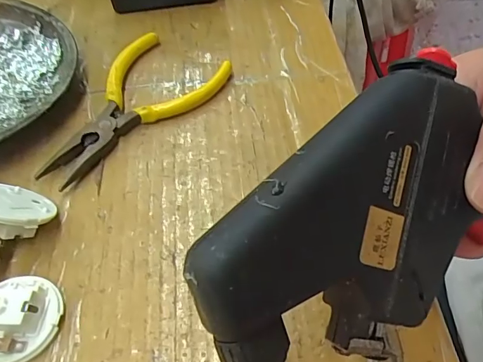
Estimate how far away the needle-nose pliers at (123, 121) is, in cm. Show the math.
Edges: (37, 179), (230, 61)
Physical size parallel to the image plane ≈ 13.3 cm
Apparent size = √((230 - 37)² + (179 - 61)²) = 226 px
Focal length ≈ 430 px
Depth = focal length · physical size / apparent size = 430 · 13.3 / 226 = 25.3 cm
